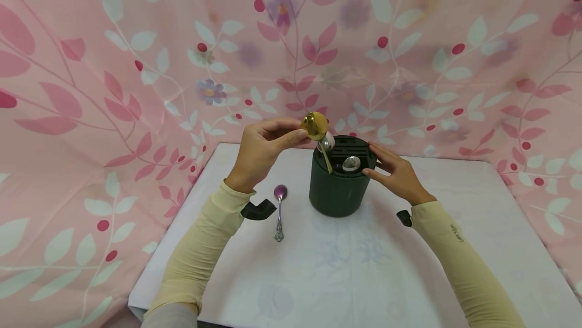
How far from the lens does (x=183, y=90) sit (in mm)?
612

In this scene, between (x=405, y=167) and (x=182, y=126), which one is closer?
(x=405, y=167)

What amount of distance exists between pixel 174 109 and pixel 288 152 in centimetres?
42.4

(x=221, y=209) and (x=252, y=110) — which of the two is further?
(x=252, y=110)

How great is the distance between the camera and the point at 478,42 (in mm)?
457

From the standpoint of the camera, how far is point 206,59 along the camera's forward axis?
0.581 m

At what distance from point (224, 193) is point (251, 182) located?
44 mm

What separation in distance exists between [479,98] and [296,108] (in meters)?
0.490

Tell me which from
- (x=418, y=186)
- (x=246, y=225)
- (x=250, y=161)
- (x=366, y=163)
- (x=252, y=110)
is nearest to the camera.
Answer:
(x=250, y=161)

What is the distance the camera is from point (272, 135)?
33.3 centimetres

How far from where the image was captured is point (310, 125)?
1.022ft

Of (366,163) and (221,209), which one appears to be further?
(366,163)

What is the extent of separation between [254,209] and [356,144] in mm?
315

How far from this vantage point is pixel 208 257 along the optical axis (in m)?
0.349

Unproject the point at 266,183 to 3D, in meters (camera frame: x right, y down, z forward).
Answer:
(-0.087, 0.071, 0.711)

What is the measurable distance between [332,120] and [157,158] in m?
0.509

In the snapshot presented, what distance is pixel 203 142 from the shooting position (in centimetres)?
71.2

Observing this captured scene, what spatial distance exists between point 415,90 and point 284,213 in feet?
1.683

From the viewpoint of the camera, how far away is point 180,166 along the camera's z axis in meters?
0.629

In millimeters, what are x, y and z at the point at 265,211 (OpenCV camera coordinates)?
(-44, 84, 344)

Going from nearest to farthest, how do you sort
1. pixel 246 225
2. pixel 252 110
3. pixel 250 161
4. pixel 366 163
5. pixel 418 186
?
pixel 250 161
pixel 418 186
pixel 366 163
pixel 246 225
pixel 252 110

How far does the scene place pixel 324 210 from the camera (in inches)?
23.54

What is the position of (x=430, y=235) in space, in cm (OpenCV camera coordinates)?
(26.2, 15.0, 40.3)
